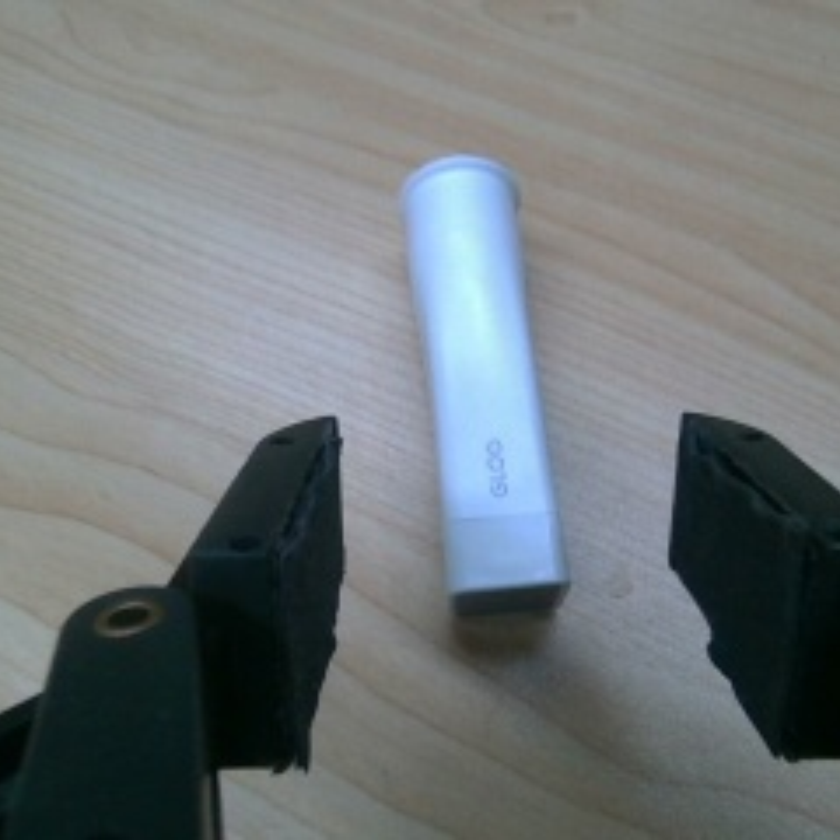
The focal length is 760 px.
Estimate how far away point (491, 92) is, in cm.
20.4
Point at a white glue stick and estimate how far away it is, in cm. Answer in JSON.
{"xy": [488, 383], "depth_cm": 13.5}
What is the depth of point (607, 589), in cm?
13.9
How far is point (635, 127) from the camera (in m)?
0.196
